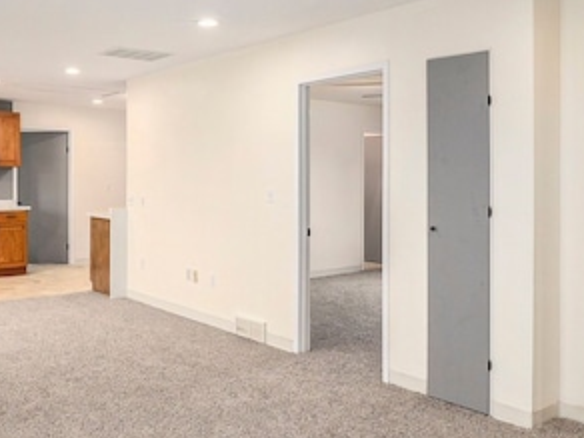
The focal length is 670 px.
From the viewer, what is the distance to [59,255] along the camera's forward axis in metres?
10.4

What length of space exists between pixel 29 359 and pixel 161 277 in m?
2.16

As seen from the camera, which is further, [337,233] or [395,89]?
[337,233]

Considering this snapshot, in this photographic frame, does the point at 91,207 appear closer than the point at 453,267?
No

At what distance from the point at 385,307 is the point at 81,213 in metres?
6.83

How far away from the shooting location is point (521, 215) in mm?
3832

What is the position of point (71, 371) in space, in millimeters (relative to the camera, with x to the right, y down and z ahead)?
(-1540, 1047, 4670)

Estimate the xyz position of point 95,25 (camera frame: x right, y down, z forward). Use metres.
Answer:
(-1.46, -1.44, 4.80)

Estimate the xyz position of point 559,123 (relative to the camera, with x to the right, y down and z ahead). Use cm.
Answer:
(150, -55, 390)

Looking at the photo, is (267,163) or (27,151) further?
(27,151)

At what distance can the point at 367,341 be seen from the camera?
5.73 meters

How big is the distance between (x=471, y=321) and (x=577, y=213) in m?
0.86

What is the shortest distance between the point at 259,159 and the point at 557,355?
2.74 metres

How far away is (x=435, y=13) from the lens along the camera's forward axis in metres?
4.16

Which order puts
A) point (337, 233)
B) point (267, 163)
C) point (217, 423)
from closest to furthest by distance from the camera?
1. point (217, 423)
2. point (267, 163)
3. point (337, 233)

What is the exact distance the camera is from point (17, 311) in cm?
661

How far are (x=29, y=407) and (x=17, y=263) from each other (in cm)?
549

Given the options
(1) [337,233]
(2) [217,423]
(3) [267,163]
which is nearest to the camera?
(2) [217,423]

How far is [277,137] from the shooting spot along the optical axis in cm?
545

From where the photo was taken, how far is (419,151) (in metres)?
4.34

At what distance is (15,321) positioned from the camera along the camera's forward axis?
6.17 metres

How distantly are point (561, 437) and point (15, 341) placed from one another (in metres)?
4.04

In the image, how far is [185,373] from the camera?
4.70m
